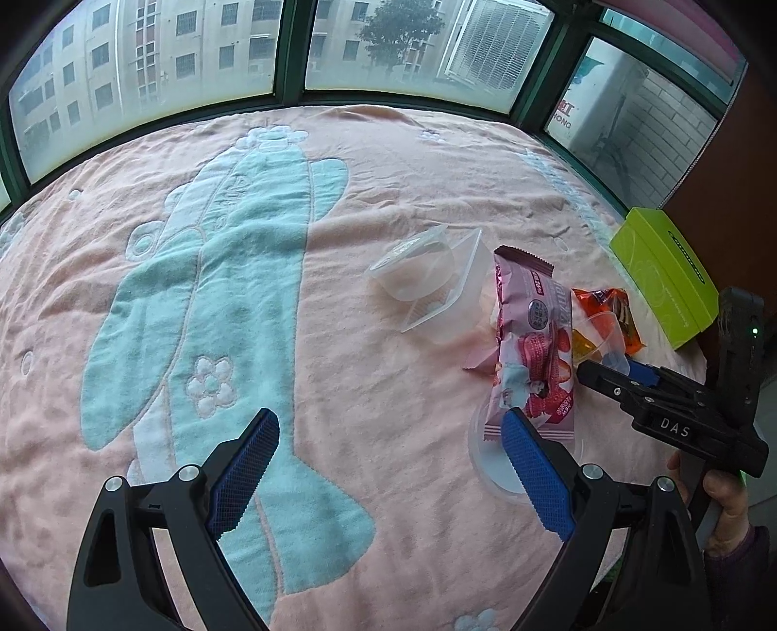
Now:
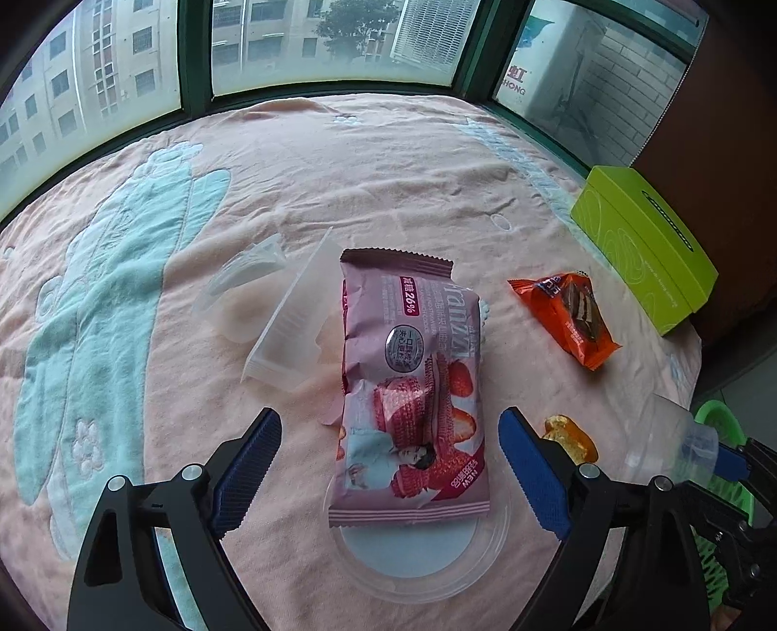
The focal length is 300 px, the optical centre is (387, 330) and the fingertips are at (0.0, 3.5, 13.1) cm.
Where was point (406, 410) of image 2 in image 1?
[538, 354]
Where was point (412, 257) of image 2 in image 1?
[533, 258]
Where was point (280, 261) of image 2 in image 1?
[451, 245]
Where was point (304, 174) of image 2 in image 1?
[414, 179]
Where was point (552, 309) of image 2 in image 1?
[601, 313]
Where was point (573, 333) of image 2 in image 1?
[617, 330]
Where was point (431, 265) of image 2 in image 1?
[542, 266]
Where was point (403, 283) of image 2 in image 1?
[533, 274]
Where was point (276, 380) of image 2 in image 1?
[433, 333]
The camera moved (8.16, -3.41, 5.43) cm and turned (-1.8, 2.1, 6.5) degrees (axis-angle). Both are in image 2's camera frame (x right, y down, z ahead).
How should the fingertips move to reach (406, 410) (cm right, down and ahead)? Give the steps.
Match in image 1: (538, 354)
Lens distortion: too large to triangulate
Depth by eye ≈ 12.1 cm
Right of the camera = (x - centre x) * depth / focal length = (406 - 387) * 12.1 / 300 = 0.8 cm
Down from the camera = (y - centre y) * depth / focal length = (410 - 330) * 12.1 / 300 = 3.2 cm
From the fingertips = (right, down, depth) - fingertips = (0.8, 3.2, 12.1) - (0.0, 3.5, 13.1) = (0.8, -0.3, -1.0) cm
If I closed now, would that point be between the fingertips? yes
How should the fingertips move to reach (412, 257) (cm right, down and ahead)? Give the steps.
Match in image 1: (533, 258)
Lens distortion: too large to triangulate
Depth by eye ≈ 14.5 cm
Right of the camera = (x - centre x) * depth / focal length = (412 - 387) * 14.5 / 300 = 1.2 cm
Down from the camera = (y - centre y) * depth / focal length = (257 - 330) * 14.5 / 300 = -3.5 cm
From the fingertips = (right, down, depth) - fingertips = (1.2, -3.5, 14.5) - (0.0, 3.5, 13.1) = (1.2, -7.0, 1.4) cm
If I closed now, would that point be between the fingertips? no
